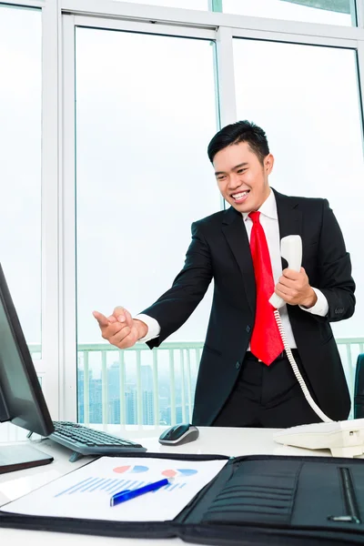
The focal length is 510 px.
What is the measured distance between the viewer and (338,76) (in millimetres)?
3121

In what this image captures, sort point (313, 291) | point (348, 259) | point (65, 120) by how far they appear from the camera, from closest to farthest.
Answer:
point (313, 291)
point (348, 259)
point (65, 120)

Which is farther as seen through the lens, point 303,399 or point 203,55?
point 203,55

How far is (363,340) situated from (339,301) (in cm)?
266

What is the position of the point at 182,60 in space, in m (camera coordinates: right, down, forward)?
(0.00, -1.21, 2.91)

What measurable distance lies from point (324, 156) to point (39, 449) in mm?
2466

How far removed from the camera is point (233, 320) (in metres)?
1.77

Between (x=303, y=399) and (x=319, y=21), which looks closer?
(x=303, y=399)

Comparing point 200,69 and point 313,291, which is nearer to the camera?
point 313,291

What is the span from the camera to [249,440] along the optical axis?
1.14m

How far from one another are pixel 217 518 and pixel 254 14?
9.84ft

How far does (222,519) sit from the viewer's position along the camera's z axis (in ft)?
1.91

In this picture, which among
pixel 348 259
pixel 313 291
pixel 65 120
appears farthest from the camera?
pixel 65 120

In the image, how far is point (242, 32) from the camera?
114 inches

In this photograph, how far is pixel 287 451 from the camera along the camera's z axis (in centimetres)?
101

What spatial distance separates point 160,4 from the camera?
2.84 m

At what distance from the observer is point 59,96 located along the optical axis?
2621 millimetres

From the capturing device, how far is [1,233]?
257 centimetres

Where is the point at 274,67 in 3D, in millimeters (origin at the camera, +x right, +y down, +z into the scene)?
(543, -1207, 3000)

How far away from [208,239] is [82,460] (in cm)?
110

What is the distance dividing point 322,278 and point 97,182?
4.95 ft

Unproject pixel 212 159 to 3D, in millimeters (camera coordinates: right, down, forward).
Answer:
(115, -428, 1927)

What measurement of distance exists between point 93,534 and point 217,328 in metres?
1.25
